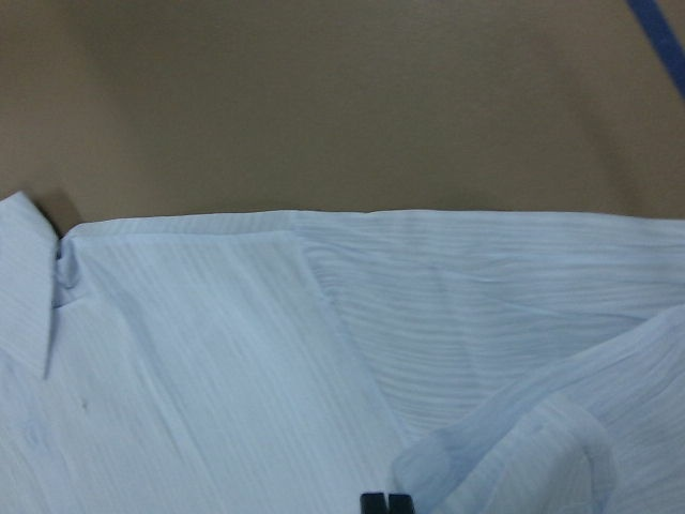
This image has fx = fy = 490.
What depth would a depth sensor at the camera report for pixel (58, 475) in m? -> 0.349
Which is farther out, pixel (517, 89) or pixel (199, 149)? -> pixel (199, 149)
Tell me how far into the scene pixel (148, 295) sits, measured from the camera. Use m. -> 0.314
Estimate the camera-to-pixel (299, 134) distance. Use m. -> 0.281
